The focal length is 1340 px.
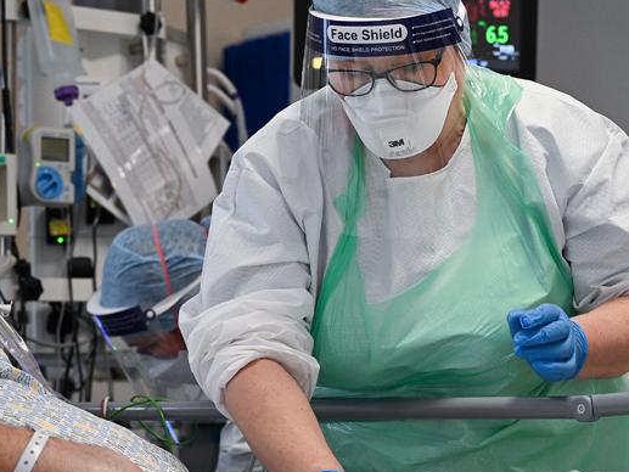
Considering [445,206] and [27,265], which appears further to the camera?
[27,265]

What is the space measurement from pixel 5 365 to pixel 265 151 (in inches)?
20.4

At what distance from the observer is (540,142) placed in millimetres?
2076

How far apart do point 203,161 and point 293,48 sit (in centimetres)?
68

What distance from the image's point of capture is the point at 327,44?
6.46 ft

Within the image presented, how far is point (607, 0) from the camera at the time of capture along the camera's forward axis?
853cm

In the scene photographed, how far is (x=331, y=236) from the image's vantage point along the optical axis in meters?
2.12

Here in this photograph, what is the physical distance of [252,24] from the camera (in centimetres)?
672

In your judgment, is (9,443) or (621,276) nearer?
(9,443)

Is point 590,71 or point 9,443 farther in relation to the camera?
point 590,71

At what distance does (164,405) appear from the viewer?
2453mm

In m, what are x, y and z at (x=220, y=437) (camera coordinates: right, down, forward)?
(-0.24, 0.51, 3.40)

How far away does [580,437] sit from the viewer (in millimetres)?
2134

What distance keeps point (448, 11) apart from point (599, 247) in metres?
0.43

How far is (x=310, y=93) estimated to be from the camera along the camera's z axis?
215 centimetres

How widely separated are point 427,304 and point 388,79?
1.13ft

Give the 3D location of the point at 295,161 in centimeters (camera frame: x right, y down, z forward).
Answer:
(-3, -12, 210)

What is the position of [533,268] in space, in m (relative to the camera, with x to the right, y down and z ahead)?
(0.34, 0.05, 2.06)

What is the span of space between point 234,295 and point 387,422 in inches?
13.3

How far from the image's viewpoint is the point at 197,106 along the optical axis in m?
4.20

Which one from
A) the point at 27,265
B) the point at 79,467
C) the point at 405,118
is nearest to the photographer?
the point at 79,467

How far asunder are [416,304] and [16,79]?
8.10 feet

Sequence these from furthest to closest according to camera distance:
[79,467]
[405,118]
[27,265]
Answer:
1. [27,265]
2. [405,118]
3. [79,467]
